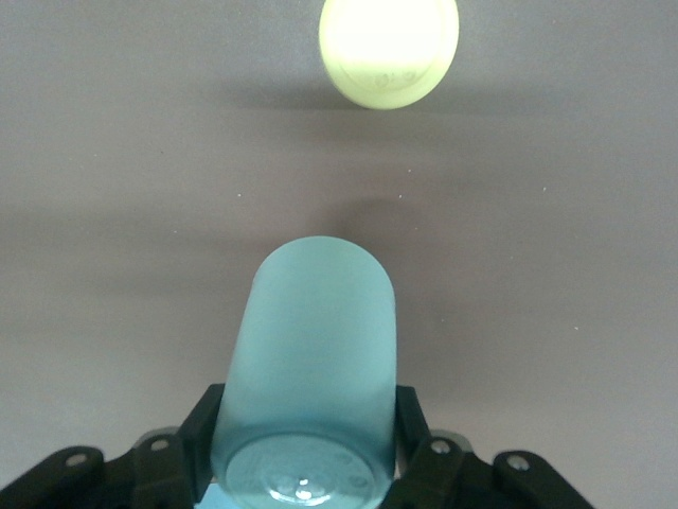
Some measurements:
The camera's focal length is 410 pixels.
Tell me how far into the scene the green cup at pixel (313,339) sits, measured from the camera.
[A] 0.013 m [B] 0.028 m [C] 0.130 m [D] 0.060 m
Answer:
[C]
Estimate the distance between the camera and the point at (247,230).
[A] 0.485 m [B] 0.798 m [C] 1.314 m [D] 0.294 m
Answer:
[D]
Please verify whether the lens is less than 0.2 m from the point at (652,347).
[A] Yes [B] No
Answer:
[B]
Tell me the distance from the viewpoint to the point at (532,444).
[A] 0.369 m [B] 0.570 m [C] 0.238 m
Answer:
[A]
